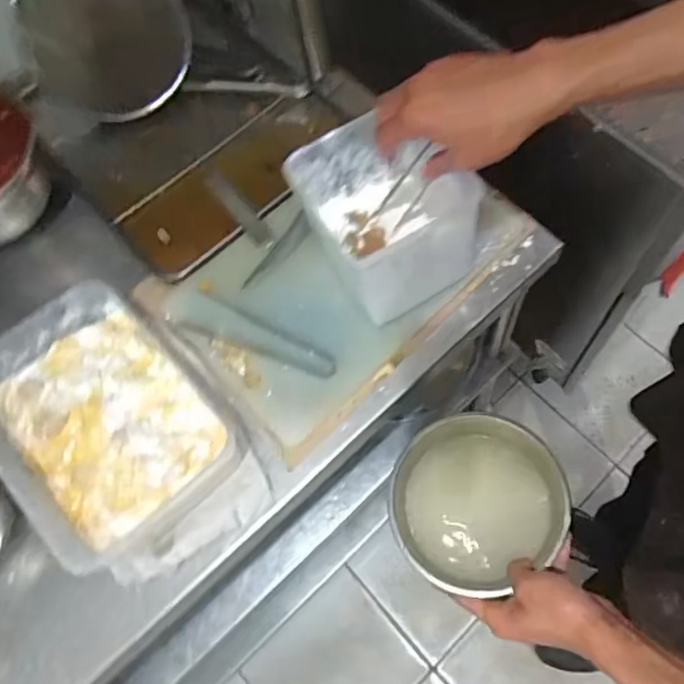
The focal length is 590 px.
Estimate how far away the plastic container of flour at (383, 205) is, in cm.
57.9
